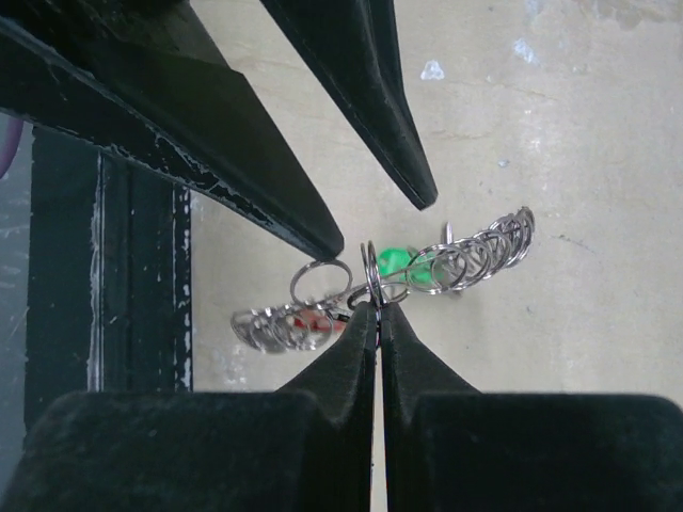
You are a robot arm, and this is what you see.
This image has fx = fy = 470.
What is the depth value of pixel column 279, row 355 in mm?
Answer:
324 mm
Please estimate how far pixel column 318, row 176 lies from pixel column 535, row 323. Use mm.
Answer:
184 mm
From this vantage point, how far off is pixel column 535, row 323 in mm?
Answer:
311 mm
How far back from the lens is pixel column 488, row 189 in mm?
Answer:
323 mm
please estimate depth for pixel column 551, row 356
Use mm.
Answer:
307 mm
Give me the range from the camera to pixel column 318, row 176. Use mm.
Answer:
335 mm
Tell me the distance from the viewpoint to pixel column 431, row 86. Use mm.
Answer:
334 mm
